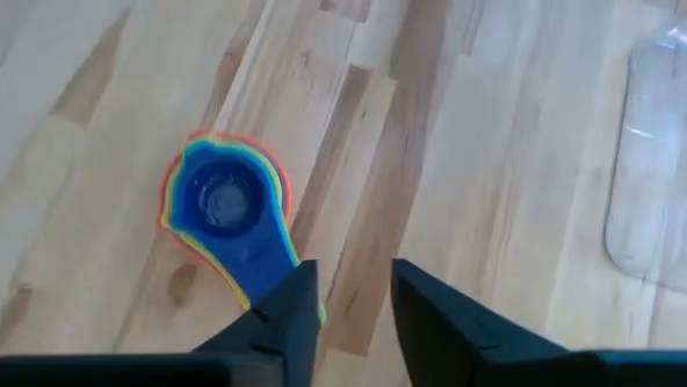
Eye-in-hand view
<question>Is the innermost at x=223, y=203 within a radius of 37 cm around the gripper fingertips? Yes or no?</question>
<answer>yes</answer>
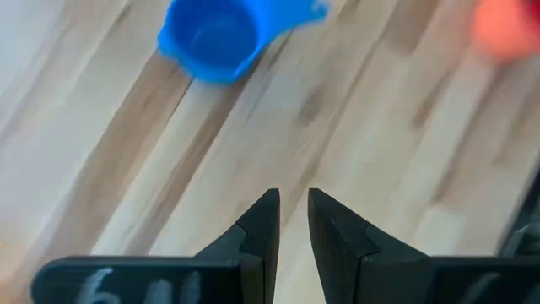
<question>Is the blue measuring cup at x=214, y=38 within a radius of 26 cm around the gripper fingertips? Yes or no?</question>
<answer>yes</answer>
